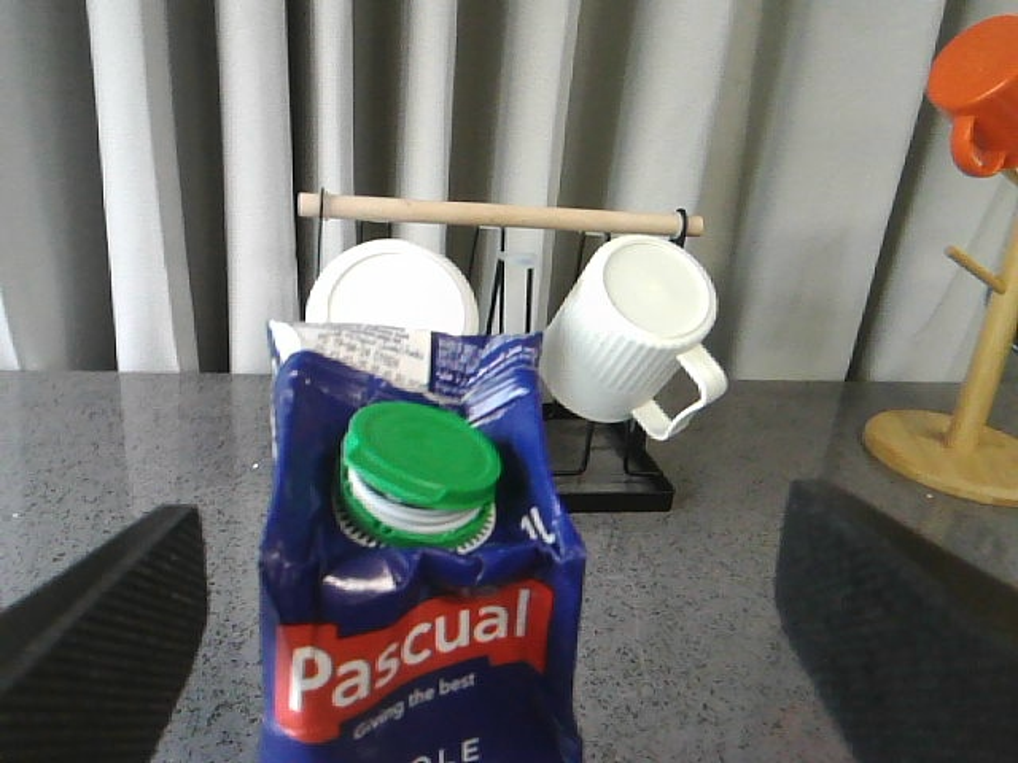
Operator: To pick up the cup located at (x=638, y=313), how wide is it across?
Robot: ~10 cm
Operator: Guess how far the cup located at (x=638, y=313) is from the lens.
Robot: ~42 cm
